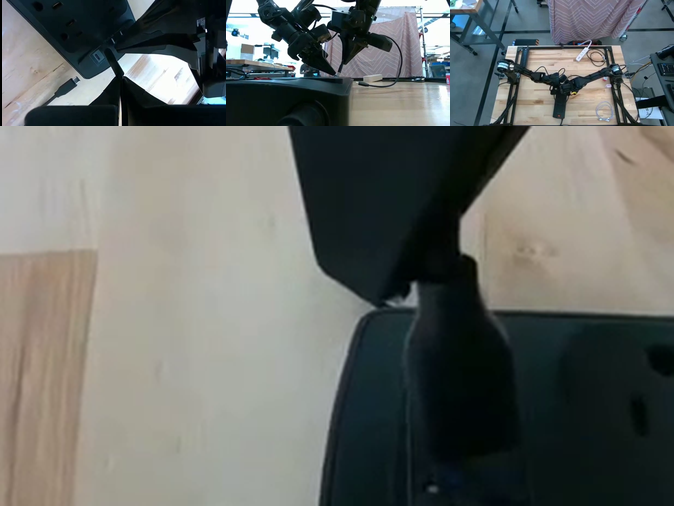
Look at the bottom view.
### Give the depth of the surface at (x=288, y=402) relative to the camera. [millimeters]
approximately 160 millimeters

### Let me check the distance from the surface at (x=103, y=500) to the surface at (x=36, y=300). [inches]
approximately 2.3 inches

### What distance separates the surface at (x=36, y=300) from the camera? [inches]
approximately 7.1 inches

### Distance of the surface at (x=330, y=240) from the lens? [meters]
approximately 0.093 meters

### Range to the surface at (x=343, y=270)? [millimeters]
approximately 95 millimeters

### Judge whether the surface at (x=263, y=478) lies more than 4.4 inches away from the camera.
yes

